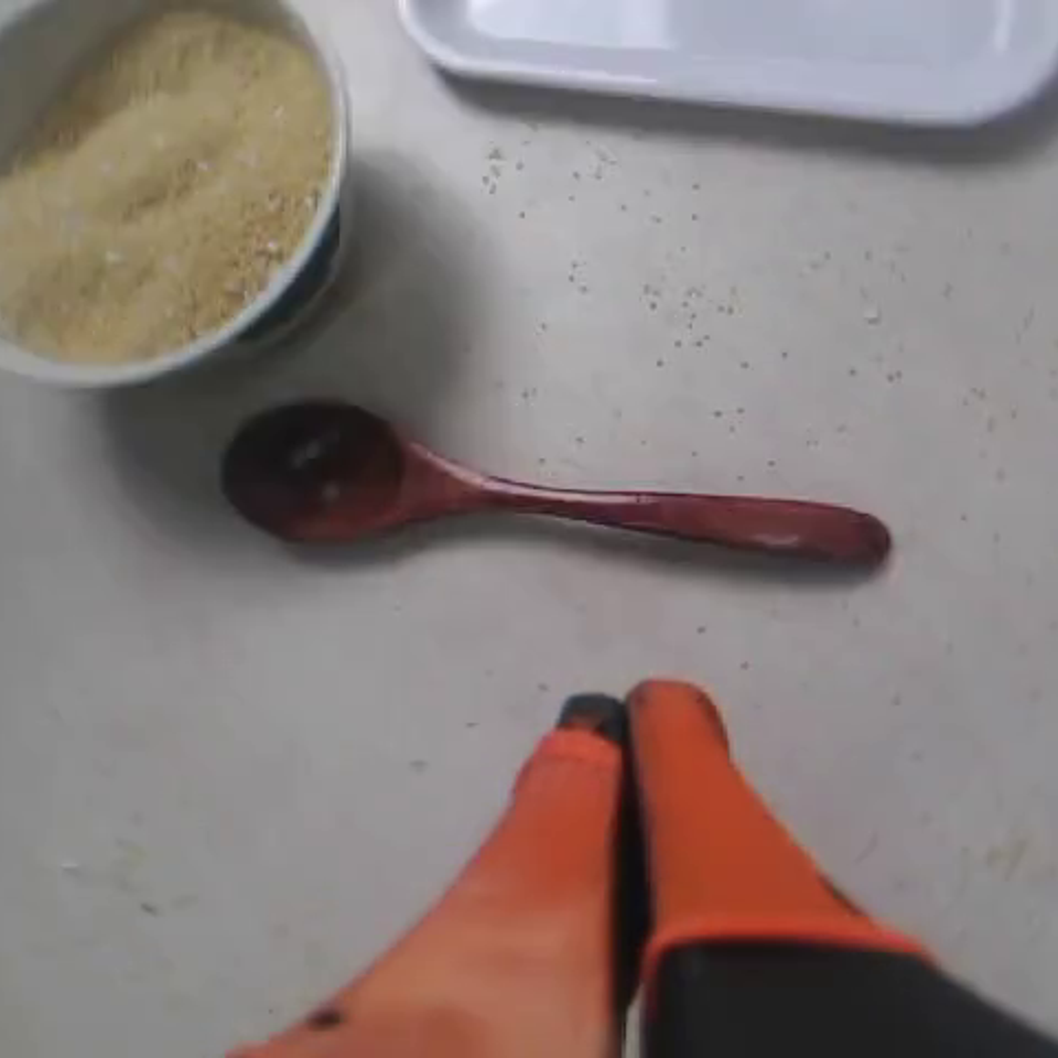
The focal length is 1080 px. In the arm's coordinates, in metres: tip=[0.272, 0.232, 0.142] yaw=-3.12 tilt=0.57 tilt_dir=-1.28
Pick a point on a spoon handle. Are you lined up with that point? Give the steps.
Spoon handle: pixel (781, 527)
Spot straight below the gripper: (715, 734)
Gap right in the image ~ 0.017 m
Gap up in the image ~ 0.052 m
Image right, in the arm's axes = (cos(yaw), sin(yaw)) = (cos(-3.12), sin(-3.12)) = (-1.000, -0.022)
Image up, in the arm's axes = (-sin(yaw), cos(yaw)) = (0.022, -1.000)
Move = gap right * image right + gap up * image up = 0.017 * (-1.000, -0.022) + 0.052 * (0.022, -1.000) = (-0.016, -0.052) m
New position = tip + move = (0.272, 0.232) + (-0.016, -0.052) = (0.256, 0.180) m
Distance to move = sqrt((-0.016)**2 + (-0.052)**2) = 0.054 m
Lined up (within 0.02 m)? 0.054 >= 0.02, so no
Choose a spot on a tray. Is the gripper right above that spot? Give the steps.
Tray: pixel (878, 60)
Spot straight below the gripper: (715, 734)
Gap right in the image ~ 0.045 m
Gap up in the image ~ 0.185 m
Image right, in the arm's axes = (cos(yaw), sin(yaw)) = (cos(-3.12), sin(-3.12)) = (-1.000, -0.022)
Image up, in the arm's axes = (-sin(yaw), cos(yaw)) = (0.022, -1.000)
Move = gap right * image right + gap up * image up = 0.045 * (-1.000, -0.022) + 0.185 * (0.022, -1.000) = (-0.041, -0.186) m
New position = tip + move = (0.272, 0.232) + (-0.041, -0.186) = (0.231, 0.046) m
Distance to move = sqrt((-0.041)**2 + (-0.186)**2) = 0.190 m
Lined up (within 0.02 m)? 0.190 >= 0.02, so no
